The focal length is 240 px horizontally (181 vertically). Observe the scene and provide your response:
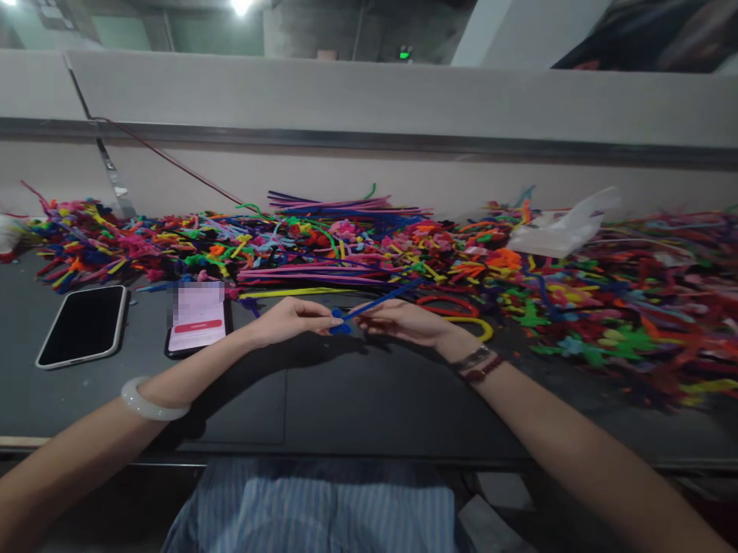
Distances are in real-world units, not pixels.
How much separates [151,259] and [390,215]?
543 millimetres

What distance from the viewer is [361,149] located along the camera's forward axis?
1.838 feet

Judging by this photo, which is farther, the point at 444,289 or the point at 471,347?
the point at 444,289

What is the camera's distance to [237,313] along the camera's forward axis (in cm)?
33.1

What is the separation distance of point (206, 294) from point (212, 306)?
0.108 feet

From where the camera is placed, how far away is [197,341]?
26.4 centimetres

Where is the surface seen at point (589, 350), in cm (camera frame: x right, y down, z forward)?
(26.2, 12.5, 40.0)

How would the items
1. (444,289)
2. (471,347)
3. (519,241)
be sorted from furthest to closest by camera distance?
1. (519,241)
2. (444,289)
3. (471,347)

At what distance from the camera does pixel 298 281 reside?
41.7cm

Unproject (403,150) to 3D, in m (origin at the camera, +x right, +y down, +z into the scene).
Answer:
(0.069, -0.370, 0.583)

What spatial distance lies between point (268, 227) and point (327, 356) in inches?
15.47

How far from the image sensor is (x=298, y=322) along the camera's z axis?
26.4 cm

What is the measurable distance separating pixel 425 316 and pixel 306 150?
1.788 ft

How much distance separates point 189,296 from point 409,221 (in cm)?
50.7

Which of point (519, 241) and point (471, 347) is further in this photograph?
point (519, 241)

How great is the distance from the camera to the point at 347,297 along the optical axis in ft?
1.377

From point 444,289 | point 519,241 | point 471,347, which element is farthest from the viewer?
point 519,241

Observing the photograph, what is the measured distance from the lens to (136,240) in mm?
314

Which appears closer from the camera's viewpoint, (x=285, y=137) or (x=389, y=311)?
(x=389, y=311)

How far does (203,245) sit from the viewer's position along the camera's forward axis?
0.403 m

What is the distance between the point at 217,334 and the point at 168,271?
0.724ft

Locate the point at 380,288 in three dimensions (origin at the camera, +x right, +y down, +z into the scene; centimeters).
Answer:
(1.6, 2.9, 45.3)

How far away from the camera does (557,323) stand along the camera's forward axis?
0.446 m
